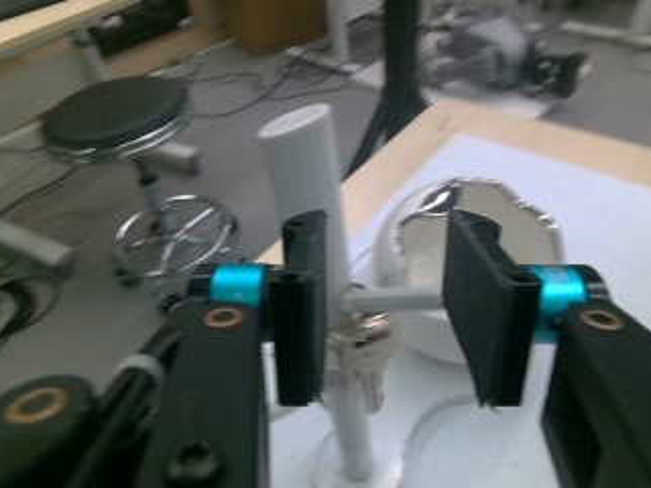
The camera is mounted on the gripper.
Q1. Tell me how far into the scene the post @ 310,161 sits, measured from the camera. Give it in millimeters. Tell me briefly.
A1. In camera coordinates, the post @ 310,161 has a depth of 117 mm.

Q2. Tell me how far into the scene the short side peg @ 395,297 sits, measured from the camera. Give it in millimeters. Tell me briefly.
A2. In camera coordinates, the short side peg @ 395,297 has a depth of 163 mm.

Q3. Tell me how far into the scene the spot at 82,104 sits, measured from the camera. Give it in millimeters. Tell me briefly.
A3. In camera coordinates, the spot at 82,104 has a depth of 1019 mm.

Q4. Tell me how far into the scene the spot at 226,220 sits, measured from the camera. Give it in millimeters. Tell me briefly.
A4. In camera coordinates, the spot at 226,220 has a depth of 1362 mm.

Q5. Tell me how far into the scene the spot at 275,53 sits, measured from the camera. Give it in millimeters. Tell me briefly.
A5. In camera coordinates, the spot at 275,53 has a depth of 2491 mm.

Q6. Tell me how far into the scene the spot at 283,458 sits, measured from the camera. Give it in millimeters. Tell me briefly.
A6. In camera coordinates, the spot at 283,458 has a depth of 299 mm.

